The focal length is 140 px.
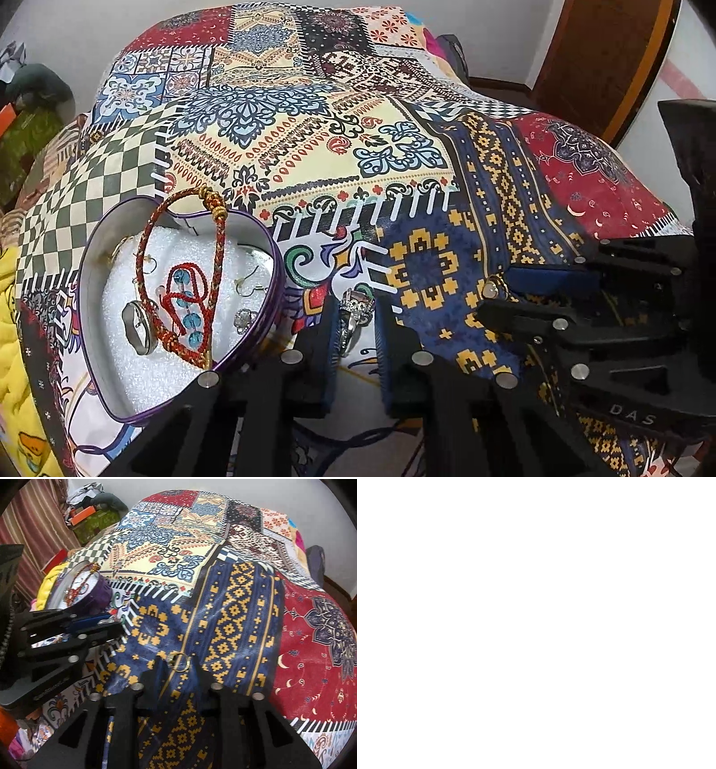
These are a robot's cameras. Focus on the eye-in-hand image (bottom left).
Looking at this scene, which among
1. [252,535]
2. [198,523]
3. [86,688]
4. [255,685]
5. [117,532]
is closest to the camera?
[255,685]

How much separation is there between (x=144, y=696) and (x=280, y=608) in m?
0.140

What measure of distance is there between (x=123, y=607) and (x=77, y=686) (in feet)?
0.351

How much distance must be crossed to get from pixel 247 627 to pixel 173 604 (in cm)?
7.3

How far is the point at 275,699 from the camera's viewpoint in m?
0.069

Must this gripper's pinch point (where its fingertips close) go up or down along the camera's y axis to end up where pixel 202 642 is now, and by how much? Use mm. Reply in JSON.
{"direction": "up", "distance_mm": 22}

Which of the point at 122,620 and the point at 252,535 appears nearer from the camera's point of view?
the point at 122,620

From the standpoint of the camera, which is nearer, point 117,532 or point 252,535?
point 117,532

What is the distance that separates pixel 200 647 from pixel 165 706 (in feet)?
0.200

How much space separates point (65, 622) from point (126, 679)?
0.089 meters

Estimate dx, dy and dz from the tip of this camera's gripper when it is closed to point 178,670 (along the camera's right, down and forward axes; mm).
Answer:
(3, 3, -11)

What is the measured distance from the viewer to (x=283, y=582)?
0.360ft

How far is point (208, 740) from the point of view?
0.074 meters

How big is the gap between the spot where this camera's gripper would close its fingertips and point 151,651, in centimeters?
2.7

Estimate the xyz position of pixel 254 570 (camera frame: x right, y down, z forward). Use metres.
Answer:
(0.085, -0.059, 0.118)

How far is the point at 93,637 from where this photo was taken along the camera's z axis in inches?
4.28

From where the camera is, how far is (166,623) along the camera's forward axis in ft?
0.432

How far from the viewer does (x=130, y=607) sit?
148 mm

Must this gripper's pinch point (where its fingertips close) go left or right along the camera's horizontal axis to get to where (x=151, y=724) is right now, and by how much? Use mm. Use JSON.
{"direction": "left", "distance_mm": 20}

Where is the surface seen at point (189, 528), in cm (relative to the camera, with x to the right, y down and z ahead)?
(3.5, -22.4, 25.6)

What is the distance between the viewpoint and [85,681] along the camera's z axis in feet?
0.377

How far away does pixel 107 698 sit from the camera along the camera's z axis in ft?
0.224

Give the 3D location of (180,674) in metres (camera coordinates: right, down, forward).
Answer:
(0.006, 0.042, 0.116)

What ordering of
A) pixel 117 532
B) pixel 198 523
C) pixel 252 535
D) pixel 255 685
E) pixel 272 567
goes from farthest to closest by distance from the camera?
pixel 198 523
pixel 252 535
pixel 117 532
pixel 272 567
pixel 255 685

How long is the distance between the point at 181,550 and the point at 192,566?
0.049 meters

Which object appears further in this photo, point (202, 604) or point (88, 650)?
point (202, 604)

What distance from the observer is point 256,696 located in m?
0.064
